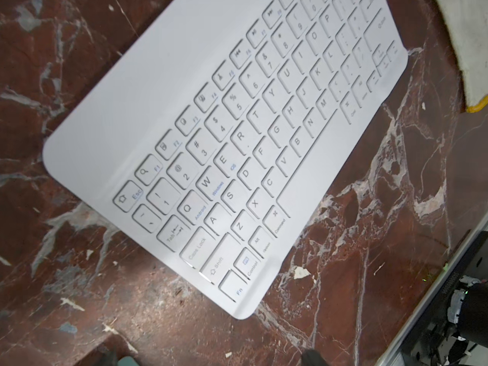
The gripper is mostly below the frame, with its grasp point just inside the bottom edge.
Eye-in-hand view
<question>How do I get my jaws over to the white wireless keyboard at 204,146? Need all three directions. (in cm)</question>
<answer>Left: 0.2 centimeters; up: 5.7 centimeters; forward: 8.6 centimeters.</answer>
